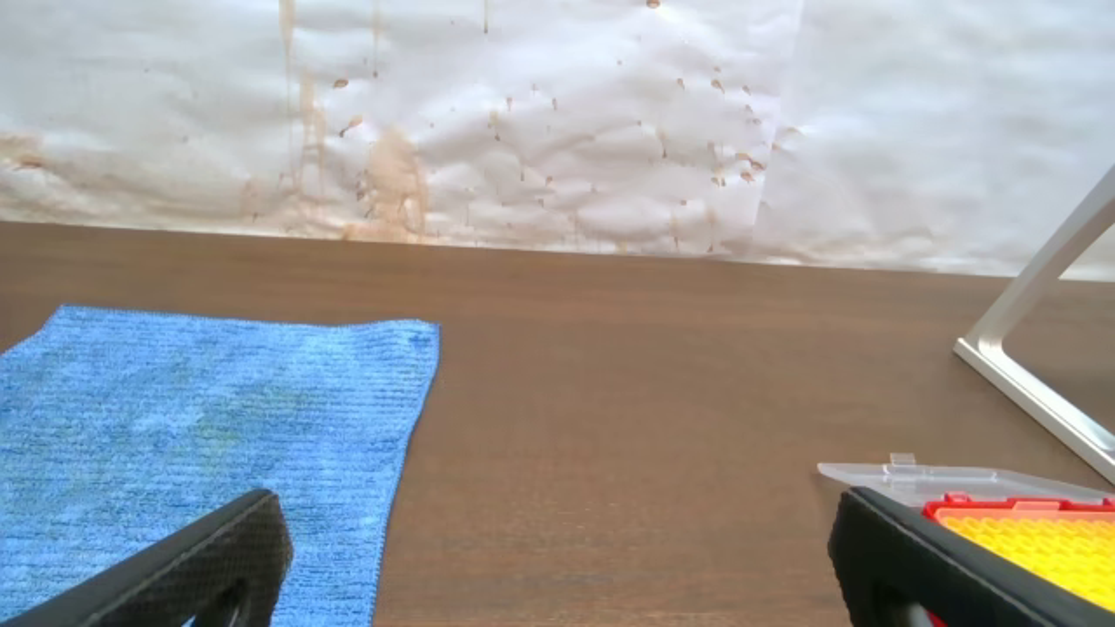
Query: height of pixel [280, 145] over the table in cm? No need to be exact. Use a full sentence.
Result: Measured up from the table, pixel [280, 145] is at 9 cm.
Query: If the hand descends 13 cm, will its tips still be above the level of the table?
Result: Yes.
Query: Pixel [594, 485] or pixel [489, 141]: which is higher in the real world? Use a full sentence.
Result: Of pixel [594, 485] and pixel [489, 141], pixel [489, 141] is higher.
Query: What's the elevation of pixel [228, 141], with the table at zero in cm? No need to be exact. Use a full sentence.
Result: Relative to the table, the height of pixel [228, 141] is 10 cm.
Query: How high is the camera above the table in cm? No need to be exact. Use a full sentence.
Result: The camera is 25 cm above the table.
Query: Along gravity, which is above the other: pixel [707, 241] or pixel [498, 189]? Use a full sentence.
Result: The one that's higher is pixel [498, 189].
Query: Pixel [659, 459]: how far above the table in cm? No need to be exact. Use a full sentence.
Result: Pixel [659, 459] is 0 cm above the table.
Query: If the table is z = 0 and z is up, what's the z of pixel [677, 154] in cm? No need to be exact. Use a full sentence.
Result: Relative to the table, the height of pixel [677, 154] is 11 cm.
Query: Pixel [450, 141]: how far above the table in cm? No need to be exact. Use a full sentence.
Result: Pixel [450, 141] is 11 cm above the table.
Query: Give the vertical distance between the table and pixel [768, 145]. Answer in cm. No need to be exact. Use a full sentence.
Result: Relative to the table, the height of pixel [768, 145] is 13 cm.
